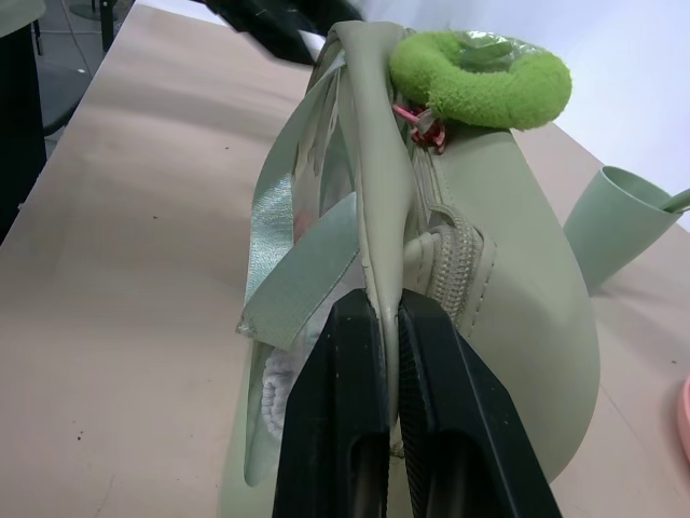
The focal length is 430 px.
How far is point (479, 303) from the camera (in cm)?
10.2
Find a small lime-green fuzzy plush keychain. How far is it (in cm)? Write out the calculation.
Pixel: (475, 78)
Endpoints: (391, 66), (571, 91)
Size in pixels = sqrt((571 - 391)^2 + (91 - 66)^2) = 182 px
Physical size: about 6.2 cm
Depth = focal length * physical size / size in pixels = 430 * 6.2 / 182 = 14.6 cm
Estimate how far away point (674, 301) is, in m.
0.419
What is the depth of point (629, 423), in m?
0.278
